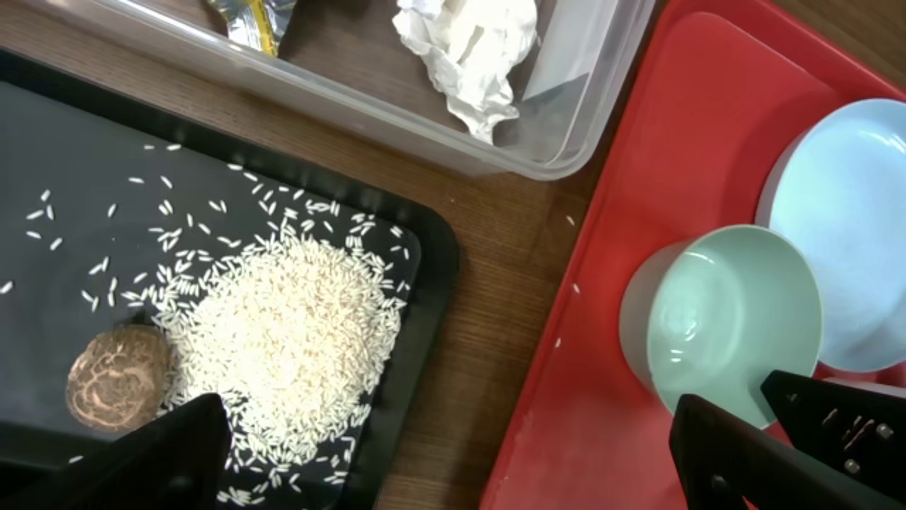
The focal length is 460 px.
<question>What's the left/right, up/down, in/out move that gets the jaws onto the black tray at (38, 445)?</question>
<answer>19.3 cm to the left, 10.0 cm down and 8.0 cm forward</answer>
